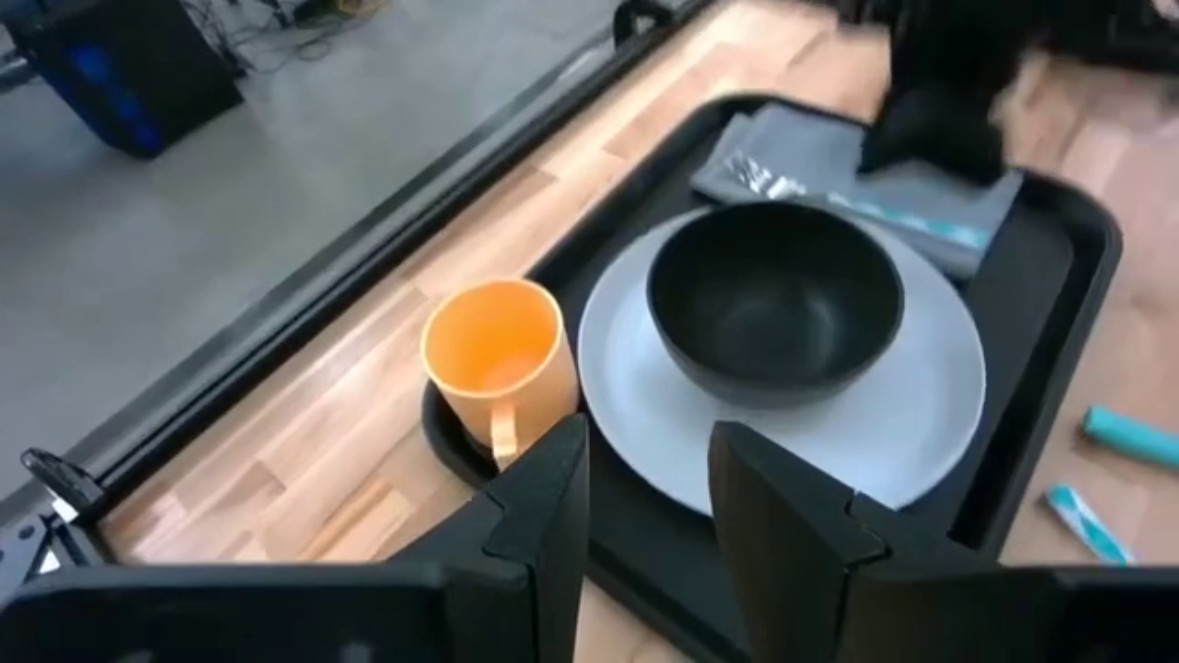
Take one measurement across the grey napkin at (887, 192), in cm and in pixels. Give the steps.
Physical size ≈ 24.1 cm
Endpoints: (718, 138), (997, 228)
Size in the image = √((997 − 718)² + (228 − 138)²) = 293 px
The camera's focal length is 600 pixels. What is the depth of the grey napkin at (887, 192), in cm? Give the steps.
Depth = focal length × physical size / size in the image = 600 × 24.1 / 293 = 49.4 cm
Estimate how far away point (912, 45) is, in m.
0.339
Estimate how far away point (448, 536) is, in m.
0.063
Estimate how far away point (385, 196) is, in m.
2.015
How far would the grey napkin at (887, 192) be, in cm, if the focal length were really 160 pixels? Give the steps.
Depth = focal length × physical size / size in the image = 160 × 24.1 / 293 = 13.2 cm
